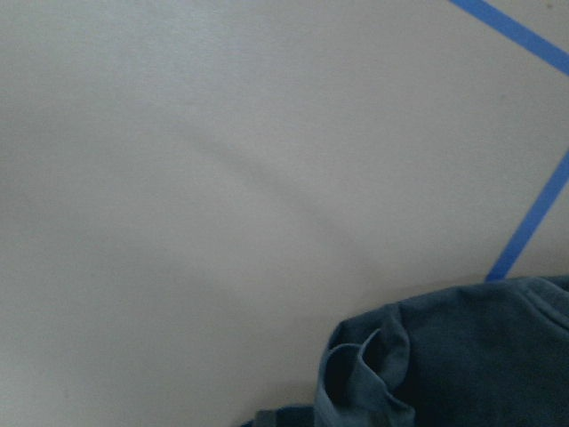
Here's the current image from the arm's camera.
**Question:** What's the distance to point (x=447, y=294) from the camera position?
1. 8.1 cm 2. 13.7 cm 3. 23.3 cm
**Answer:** 3

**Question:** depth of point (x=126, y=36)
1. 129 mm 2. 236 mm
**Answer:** 2

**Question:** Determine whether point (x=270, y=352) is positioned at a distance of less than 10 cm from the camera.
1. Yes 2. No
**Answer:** 2

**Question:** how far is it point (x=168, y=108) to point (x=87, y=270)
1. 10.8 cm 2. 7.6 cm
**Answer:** 1

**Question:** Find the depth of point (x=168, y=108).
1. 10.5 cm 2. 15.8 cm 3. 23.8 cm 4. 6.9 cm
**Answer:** 3

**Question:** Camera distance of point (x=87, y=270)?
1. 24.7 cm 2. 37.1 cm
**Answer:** 1

